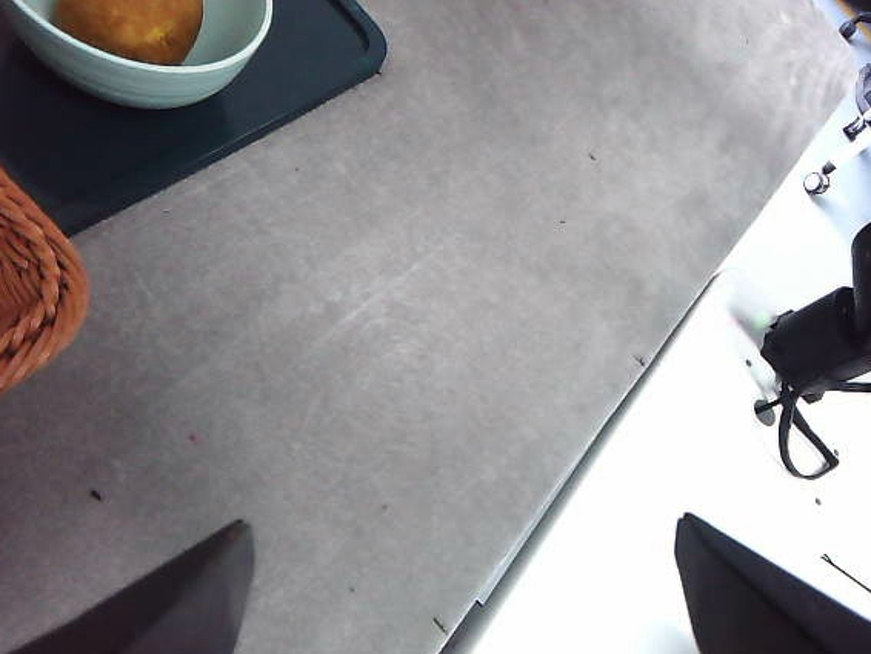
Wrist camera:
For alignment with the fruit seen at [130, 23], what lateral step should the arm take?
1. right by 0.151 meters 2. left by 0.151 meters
2
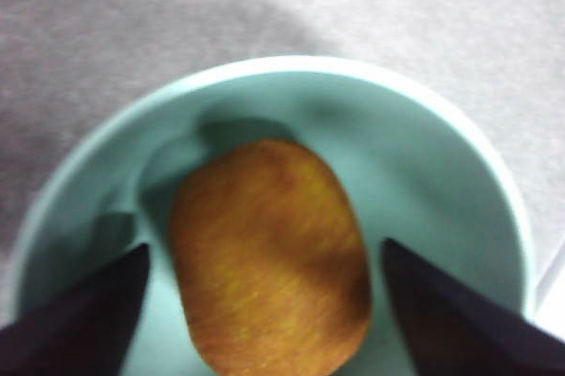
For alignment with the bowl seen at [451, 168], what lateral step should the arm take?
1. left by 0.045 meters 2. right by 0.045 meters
2
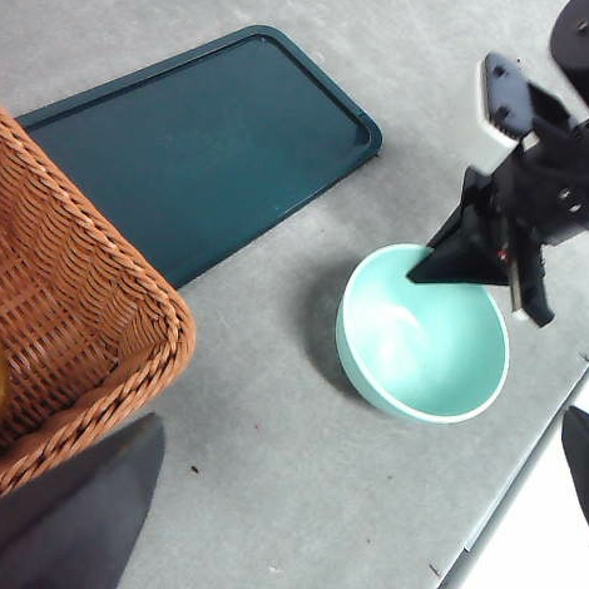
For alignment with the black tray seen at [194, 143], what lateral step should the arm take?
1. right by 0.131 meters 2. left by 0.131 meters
2
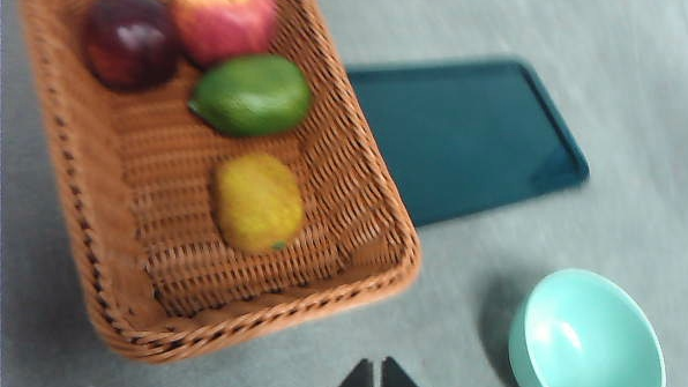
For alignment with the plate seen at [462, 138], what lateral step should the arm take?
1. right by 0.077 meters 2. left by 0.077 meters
1
